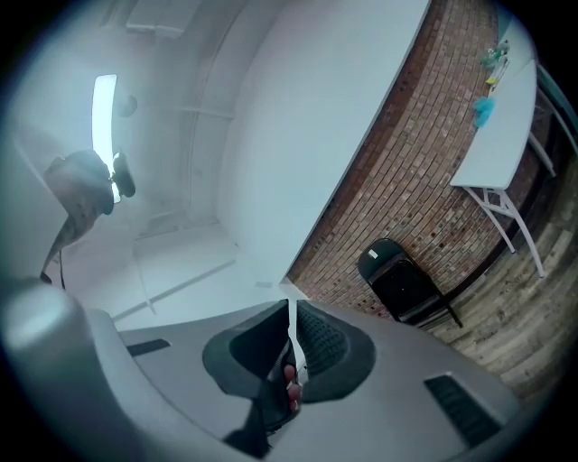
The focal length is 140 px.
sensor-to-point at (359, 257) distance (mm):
1099
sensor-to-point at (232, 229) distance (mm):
2009
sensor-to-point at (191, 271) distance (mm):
1445
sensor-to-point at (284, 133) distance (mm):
1025
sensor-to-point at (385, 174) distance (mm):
815
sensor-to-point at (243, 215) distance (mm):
1718
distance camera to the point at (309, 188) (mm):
1063
